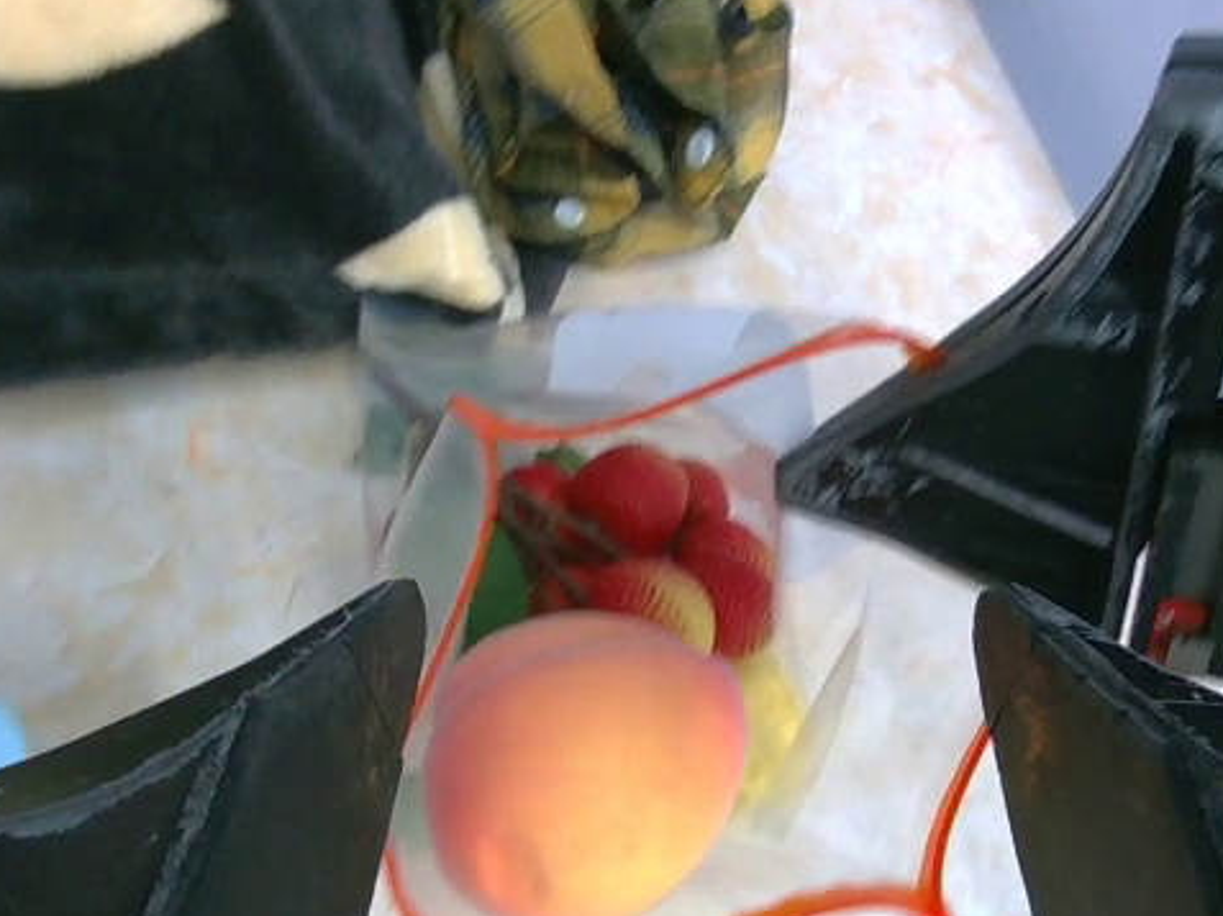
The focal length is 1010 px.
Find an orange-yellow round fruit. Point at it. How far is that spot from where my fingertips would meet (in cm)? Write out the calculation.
Where the fingertips would meet: pixel (701, 610), depth ~ 14.9 cm
Orange-yellow round fruit: pixel (583, 773), depth ~ 21.5 cm
Ahead = object depth - fingertip depth = 21.5 - 14.9 = 6.6 cm
Right of the fingertips ~ -2.5 cm
Down from the fingertips ~ 4.4 cm
Distance = sqrt(ahead**2 + right**2 + down**2) = sqrt(6.6**2 + (-2.5)**2 + 4.4**2) = 8.3 cm
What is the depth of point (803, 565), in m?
0.496
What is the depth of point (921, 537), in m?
0.210
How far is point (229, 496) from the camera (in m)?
0.376
